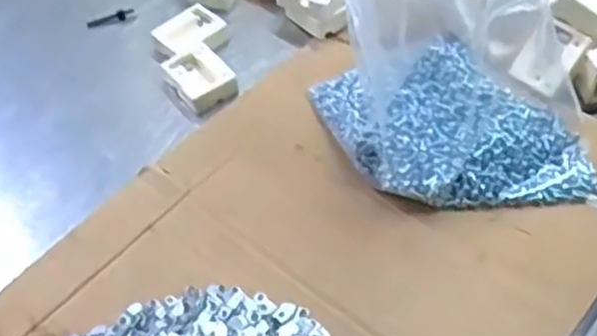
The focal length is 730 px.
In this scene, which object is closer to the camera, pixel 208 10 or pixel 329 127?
pixel 329 127

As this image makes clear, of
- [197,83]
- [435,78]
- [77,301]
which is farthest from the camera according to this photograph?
[197,83]

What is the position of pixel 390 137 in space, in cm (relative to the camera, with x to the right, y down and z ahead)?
(4.2, -1.4, 33.4)

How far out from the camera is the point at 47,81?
0.426 m

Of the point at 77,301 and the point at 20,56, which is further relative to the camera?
the point at 20,56

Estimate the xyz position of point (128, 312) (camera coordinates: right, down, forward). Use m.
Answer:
(-0.072, 0.061, 0.311)

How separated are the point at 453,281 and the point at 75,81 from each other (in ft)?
0.804

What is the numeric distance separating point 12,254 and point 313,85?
171mm

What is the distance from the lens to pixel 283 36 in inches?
17.37

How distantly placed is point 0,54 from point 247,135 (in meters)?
0.173

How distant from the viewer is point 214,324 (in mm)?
298

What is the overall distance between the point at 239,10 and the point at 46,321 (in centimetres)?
22.1

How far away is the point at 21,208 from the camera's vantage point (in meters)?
0.362

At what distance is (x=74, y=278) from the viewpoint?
328 mm

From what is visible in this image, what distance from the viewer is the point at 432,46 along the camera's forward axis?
0.372 meters

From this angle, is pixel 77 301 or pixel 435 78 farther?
pixel 435 78

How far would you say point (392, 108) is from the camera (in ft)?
1.123

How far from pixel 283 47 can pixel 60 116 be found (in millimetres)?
134

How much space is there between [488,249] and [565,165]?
56 mm

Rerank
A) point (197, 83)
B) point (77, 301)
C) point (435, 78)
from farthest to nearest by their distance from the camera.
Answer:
point (197, 83) > point (435, 78) > point (77, 301)

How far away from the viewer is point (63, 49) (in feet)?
1.473

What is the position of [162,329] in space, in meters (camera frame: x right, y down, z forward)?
(-0.055, 0.066, 0.300)

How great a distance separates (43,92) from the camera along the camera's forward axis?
0.421 m
